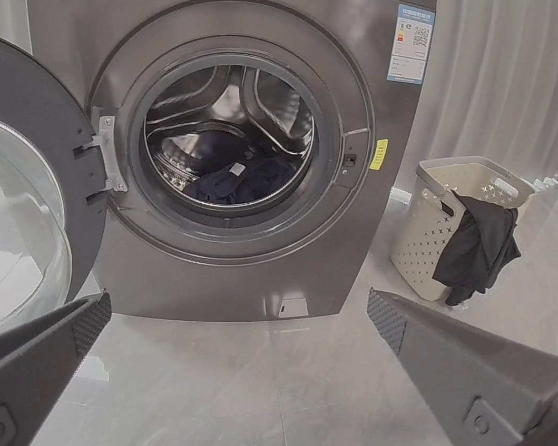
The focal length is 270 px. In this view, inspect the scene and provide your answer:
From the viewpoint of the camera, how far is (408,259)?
0.84 m

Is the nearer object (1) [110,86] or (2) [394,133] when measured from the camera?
(1) [110,86]

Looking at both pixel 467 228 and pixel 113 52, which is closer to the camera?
pixel 113 52

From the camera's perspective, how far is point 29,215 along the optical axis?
21.9 centimetres

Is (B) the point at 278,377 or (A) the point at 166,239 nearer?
(A) the point at 166,239

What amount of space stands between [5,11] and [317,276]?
1216 mm

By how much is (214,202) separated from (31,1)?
0.52 metres

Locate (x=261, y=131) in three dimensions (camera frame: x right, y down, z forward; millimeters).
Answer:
(-43, -233, 678)

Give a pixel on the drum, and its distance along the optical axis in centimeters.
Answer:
(232, 139), 68.2 centimeters

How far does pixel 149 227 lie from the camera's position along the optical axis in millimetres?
466

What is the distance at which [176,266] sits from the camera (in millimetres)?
527

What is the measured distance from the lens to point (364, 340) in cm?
70.7

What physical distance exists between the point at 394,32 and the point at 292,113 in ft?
1.19

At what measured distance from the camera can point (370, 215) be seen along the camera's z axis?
1.703 feet

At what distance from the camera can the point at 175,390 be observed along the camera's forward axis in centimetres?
54.3

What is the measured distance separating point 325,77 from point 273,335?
1.967 ft

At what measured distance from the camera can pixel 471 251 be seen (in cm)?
59.9

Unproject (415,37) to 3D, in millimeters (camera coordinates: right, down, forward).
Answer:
(208, -251, 318)
